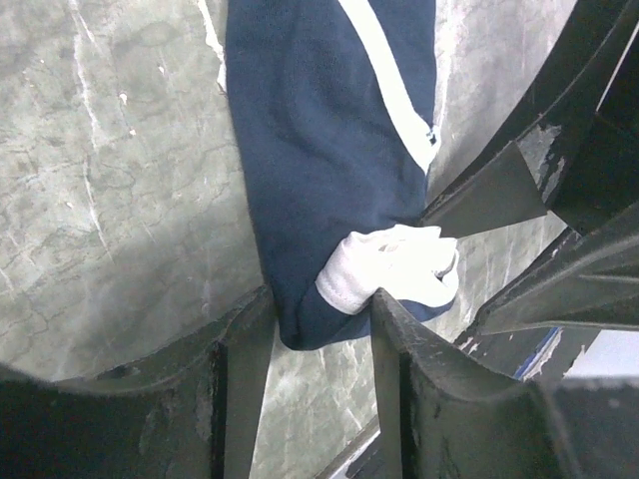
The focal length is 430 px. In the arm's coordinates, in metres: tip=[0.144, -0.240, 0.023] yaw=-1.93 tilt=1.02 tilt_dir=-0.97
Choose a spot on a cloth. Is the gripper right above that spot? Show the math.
Cloth: at (323, 150)
Going straight down, the gripper lands at: (318, 292)
Error right in the image ≈ 0.000 m
Error up in the image ≈ 0.048 m
Image right, in the arm's axes = (cos(yaw), sin(yaw)) = (cos(-1.93), sin(-1.93)) = (-0.352, -0.936)
Image up, in the arm's axes = (-sin(yaw), cos(yaw)) = (0.936, -0.352)
Move = error right × image right + error up × image up = 0.000 × (-0.352, -0.936) + 0.048 × (0.936, -0.352) = (0.045, -0.017) m
New position = tip + move = (0.144, -0.240) + (0.045, -0.017) = (0.189, -0.257) m
Distance to move = √(0.045² + (-0.017)²) = 0.048 m
Lined up (within 0.02 m)? 0.048 ≥ 0.02, so no
